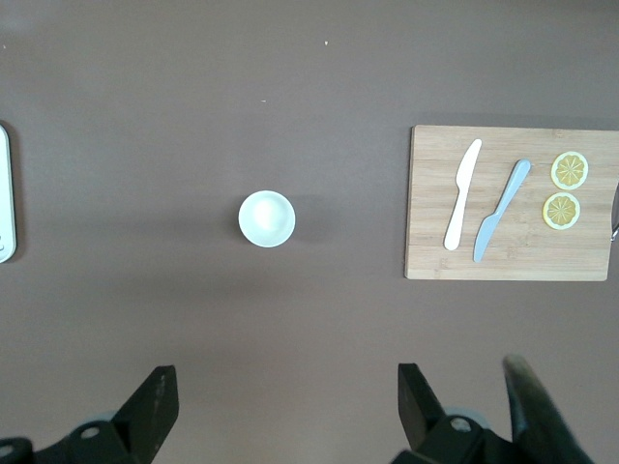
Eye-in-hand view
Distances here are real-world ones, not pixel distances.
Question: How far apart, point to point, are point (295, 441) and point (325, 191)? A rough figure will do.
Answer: About 42 centimeters.

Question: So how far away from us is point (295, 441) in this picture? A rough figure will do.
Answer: About 63 centimeters.

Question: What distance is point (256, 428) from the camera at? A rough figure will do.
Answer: About 62 centimeters.

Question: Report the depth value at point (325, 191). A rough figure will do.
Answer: About 58 centimeters.

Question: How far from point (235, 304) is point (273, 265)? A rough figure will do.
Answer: About 9 centimeters.

